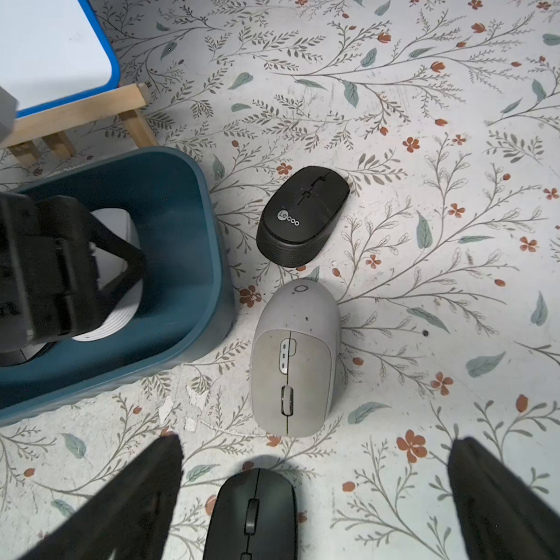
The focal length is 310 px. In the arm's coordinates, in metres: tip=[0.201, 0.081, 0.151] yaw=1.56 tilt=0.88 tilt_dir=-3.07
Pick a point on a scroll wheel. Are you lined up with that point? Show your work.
Scroll wheel: at (286, 389)
Where the gripper would land if lowered straight down: (341, 435)
Error right in the image ≈ -0.035 m
Error up in the image ≈ 0.027 m
Image right, in the arm's axes = (cos(yaw), sin(yaw)) = (cos(1.56), sin(1.56)) = (0.011, 1.000)
Image up, in the arm's axes = (-sin(yaw), cos(yaw)) = (-1.000, 0.011)
Move = error right · image right + error up · image up = -0.035 · (0.011, 1.000) + 0.027 · (-1.000, 0.011) = (-0.027, -0.035) m
Goal = tip + move = (0.201, 0.081) + (-0.027, -0.035) = (0.174, 0.046) m
Distance to move = √((-0.027)² + (-0.035)²) = 0.044 m
Lined up (within 0.02 m)? 0.044 ≥ 0.02, so no
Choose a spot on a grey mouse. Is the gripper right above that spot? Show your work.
Grey mouse: at (299, 325)
Where the gripper would land if lowered straight down: (341, 435)
Error right in the image ≈ -0.027 m
Error up in the image ≈ 0.065 m
Image right, in the arm's axes = (cos(yaw), sin(yaw)) = (cos(1.56), sin(1.56)) = (0.011, 1.000)
Image up, in the arm's axes = (-sin(yaw), cos(yaw)) = (-1.000, 0.011)
Move = error right · image right + error up · image up = -0.027 · (0.011, 1.000) + 0.065 · (-1.000, 0.011) = (-0.065, -0.026) m
Goal = tip + move = (0.201, 0.081) + (-0.065, -0.026) = (0.136, 0.055) m
Distance to move = √((-0.065)² + (-0.026)²) = 0.070 m
Lined up (within 0.02 m)? 0.070 ≥ 0.02, so no
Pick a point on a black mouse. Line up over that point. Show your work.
Black mouse: at (252, 531)
Where the gripper would land if lowered straight down: (341, 435)
Error right in the image ≈ -0.053 m
Error up in the image ≈ -0.049 m
Image right, in the arm's axes = (cos(yaw), sin(yaw)) = (cos(1.56), sin(1.56)) = (0.011, 1.000)
Image up, in the arm's axes = (-sin(yaw), cos(yaw)) = (-1.000, 0.011)
Move = error right · image right + error up · image up = -0.053 · (0.011, 1.000) + (-0.049) · (-1.000, 0.011) = (0.048, -0.054) m
Goal = tip + move = (0.201, 0.081) + (0.048, -0.054) = (0.249, 0.027) m
Distance to move = √(0.048² + (-0.054)²) = 0.072 m
Already lined up (within 0.02 m)? 0.072 ≥ 0.02, so no
